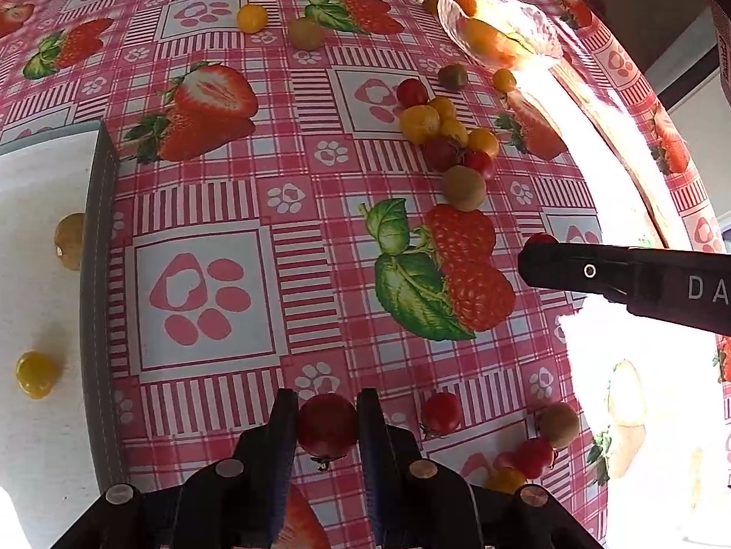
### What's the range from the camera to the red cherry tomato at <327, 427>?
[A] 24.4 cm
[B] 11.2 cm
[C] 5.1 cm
B

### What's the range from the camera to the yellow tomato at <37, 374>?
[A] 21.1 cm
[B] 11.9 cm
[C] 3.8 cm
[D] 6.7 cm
B

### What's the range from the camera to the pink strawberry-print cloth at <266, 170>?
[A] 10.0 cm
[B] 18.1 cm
B

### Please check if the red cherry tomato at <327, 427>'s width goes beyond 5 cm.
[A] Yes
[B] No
B

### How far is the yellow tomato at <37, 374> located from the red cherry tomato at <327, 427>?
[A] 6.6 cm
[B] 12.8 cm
B

